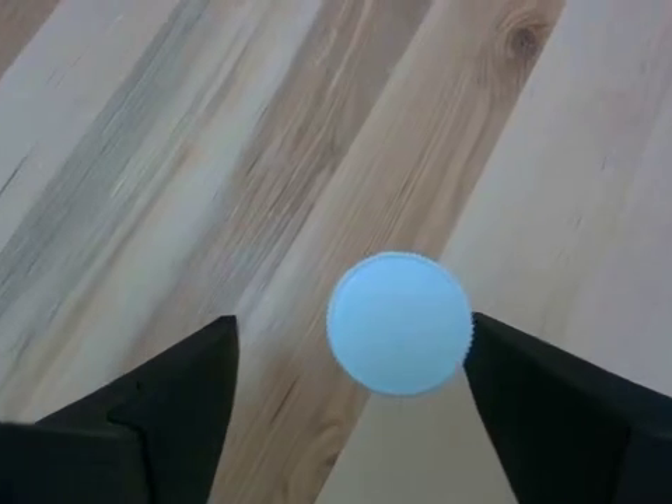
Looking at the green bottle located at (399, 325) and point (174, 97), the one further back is point (174, 97).
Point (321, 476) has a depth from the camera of 5.3 in.
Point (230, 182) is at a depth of 6.1 in.
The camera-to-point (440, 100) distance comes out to 6.4 in.
